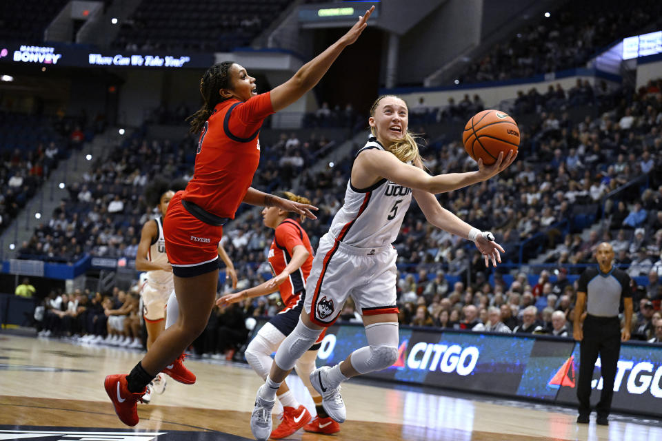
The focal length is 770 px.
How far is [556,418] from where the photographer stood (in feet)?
27.3

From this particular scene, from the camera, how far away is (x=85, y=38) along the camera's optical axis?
107ft

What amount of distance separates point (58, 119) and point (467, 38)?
58.4 ft

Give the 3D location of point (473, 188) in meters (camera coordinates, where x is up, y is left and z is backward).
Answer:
(0.83, -3.70, -19.88)

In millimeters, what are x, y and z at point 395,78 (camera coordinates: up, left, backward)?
(5718, -2589, -30750)

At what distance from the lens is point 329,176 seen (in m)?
24.9

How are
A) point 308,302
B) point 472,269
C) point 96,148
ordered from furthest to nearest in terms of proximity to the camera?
1. point 96,148
2. point 472,269
3. point 308,302

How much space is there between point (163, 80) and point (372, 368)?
31.8 m

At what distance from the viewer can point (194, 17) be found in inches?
1288

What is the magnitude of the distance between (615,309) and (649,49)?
52.3 ft

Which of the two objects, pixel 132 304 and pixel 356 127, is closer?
pixel 132 304

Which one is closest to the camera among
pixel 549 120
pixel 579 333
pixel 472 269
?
pixel 579 333

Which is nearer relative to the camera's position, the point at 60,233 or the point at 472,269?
the point at 472,269

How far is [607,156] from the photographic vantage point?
18.1 metres

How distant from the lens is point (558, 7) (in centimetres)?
2923

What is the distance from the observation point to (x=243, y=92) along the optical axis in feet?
15.4

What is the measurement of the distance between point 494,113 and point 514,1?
27.9 meters

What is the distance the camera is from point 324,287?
5.16m

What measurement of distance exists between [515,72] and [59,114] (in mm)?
20839

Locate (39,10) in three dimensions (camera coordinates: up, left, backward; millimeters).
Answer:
(9160, 12709, -33406)

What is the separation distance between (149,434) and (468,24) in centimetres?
2781

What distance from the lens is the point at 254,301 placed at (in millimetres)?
16938

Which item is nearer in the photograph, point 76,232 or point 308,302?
point 308,302
